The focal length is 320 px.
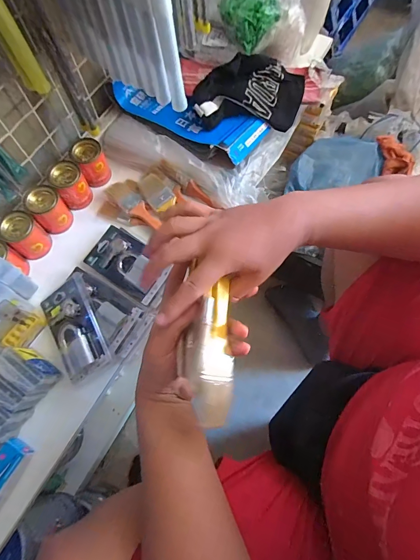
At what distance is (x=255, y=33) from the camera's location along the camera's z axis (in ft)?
1.824

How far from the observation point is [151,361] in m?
0.315

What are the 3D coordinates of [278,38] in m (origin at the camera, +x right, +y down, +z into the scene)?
(0.124, -0.437, 0.570)

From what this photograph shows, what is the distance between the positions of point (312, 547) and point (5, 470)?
38.7cm

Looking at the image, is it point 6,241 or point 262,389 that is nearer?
point 6,241

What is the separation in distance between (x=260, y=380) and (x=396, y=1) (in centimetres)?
156.4

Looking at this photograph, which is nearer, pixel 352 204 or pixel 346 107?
pixel 352 204

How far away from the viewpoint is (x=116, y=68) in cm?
45.5

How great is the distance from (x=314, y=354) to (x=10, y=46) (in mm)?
825

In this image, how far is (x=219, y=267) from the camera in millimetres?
308

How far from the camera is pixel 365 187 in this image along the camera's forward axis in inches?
14.00

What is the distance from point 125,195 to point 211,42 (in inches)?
12.77

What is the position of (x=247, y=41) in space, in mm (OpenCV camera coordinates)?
(67, -428, 567)

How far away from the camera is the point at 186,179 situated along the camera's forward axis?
1.864 feet

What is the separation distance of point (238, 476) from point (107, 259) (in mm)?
368

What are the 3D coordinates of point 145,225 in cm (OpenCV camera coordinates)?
(-11.4, -9.6, 55.7)

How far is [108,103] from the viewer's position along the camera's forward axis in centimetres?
58.8

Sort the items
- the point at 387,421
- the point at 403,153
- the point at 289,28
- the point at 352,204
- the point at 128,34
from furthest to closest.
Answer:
the point at 403,153
the point at 289,28
the point at 128,34
the point at 352,204
the point at 387,421

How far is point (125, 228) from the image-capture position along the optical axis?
21.95 inches

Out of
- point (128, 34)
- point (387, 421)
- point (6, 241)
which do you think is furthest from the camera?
point (6, 241)

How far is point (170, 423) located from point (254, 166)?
1.542ft

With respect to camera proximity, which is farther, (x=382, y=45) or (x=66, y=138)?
(x=382, y=45)

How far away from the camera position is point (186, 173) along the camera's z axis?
1.837 feet
